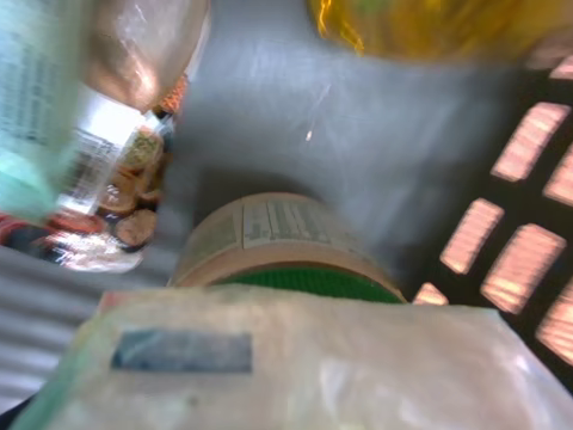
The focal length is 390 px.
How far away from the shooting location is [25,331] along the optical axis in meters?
0.154

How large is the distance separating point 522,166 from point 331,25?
78mm

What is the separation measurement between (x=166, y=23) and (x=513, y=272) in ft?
0.398

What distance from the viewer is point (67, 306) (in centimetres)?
15.3

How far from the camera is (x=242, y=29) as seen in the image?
0.126 metres

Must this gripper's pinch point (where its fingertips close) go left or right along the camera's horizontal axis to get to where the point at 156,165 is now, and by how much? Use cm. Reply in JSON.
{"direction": "left", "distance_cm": 4.1}

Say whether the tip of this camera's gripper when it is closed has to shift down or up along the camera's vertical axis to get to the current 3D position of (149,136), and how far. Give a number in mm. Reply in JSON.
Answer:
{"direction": "up", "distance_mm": 56}

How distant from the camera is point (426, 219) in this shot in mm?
155

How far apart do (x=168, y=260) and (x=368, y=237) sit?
0.081 m

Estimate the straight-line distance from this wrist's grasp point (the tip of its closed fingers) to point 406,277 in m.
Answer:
0.083

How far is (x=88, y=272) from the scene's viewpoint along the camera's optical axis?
0.150m

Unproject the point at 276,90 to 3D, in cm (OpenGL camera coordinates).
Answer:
(-0.3, 4.3, -13.5)

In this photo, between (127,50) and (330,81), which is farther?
(330,81)

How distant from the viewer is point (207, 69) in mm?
129

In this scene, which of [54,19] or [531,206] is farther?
[531,206]

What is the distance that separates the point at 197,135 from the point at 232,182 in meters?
0.021

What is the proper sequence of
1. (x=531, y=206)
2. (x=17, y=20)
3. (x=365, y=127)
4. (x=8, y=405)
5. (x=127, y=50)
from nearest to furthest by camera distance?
1. (x=17, y=20)
2. (x=127, y=50)
3. (x=531, y=206)
4. (x=365, y=127)
5. (x=8, y=405)

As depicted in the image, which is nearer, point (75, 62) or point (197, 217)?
point (75, 62)

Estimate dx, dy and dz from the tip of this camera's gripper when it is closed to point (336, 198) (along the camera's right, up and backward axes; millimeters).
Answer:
(20, 40, -58)

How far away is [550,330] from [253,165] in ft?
0.346

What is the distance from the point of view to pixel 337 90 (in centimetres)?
13.8

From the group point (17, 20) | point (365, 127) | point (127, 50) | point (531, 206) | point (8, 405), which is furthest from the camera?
point (8, 405)

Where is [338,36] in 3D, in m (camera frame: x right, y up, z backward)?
(0.017, 0.059, -0.128)

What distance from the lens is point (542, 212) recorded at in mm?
116

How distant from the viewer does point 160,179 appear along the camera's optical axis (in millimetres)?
130

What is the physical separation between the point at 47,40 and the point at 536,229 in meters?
0.135

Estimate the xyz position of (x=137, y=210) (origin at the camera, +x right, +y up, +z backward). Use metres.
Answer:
(-0.050, 0.001, -0.130)
